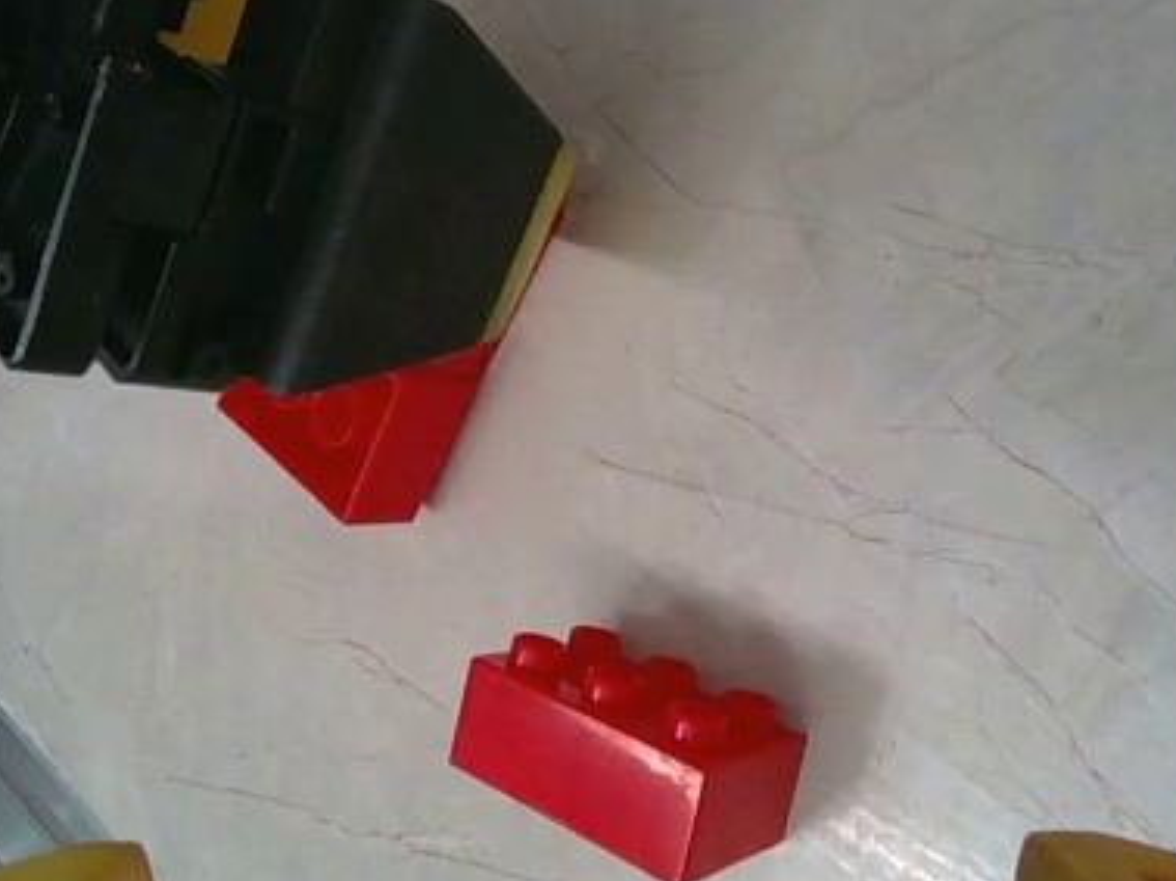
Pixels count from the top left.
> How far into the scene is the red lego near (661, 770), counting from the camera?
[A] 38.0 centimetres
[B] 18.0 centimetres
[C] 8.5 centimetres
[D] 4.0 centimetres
[B]
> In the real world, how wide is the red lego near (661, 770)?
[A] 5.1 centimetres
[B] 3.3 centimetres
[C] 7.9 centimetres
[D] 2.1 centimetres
[B]
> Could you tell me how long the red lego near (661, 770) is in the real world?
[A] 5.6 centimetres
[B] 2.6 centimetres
[A]
